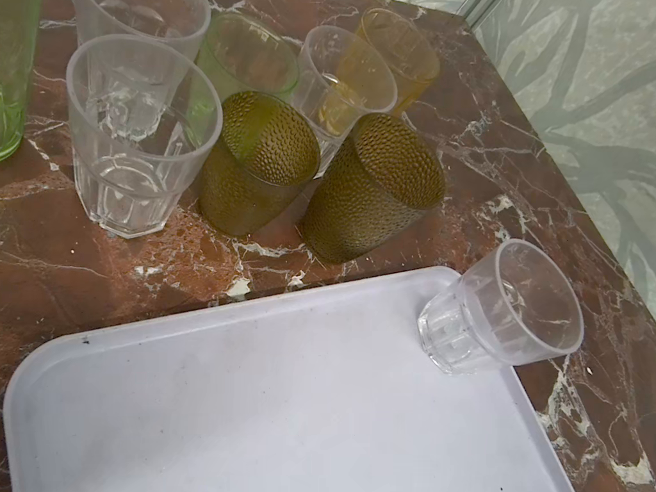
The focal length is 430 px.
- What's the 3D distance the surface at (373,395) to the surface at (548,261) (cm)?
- My estimate is 16.6 centimeters.
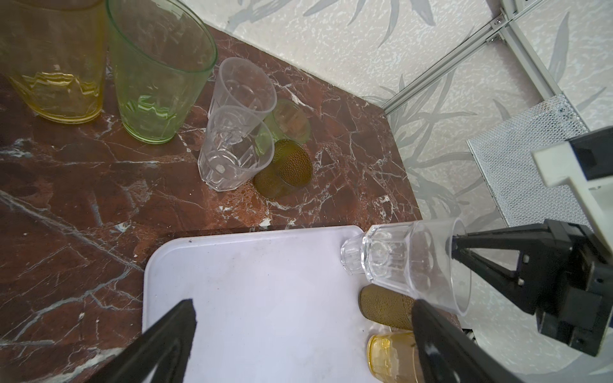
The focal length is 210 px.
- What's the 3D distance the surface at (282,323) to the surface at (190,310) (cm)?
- My estimate is 24.7 centimeters.
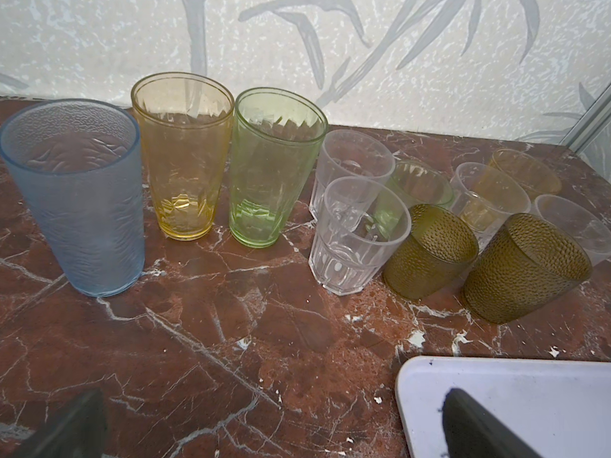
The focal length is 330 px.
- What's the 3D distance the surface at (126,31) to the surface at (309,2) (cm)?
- My estimate is 26.5 centimeters.
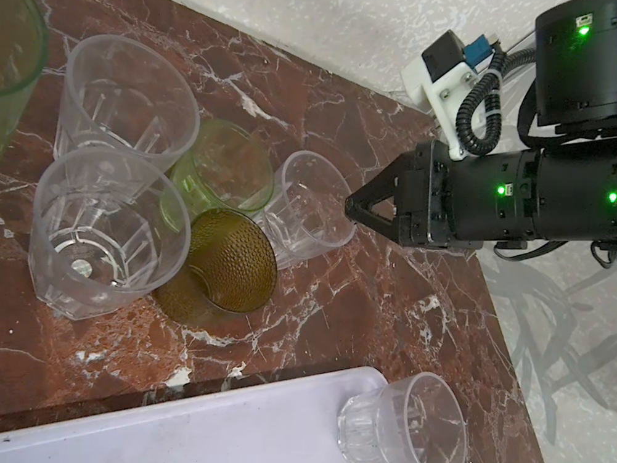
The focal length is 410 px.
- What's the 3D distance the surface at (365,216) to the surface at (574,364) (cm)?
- My estimate is 52.1 centimeters.
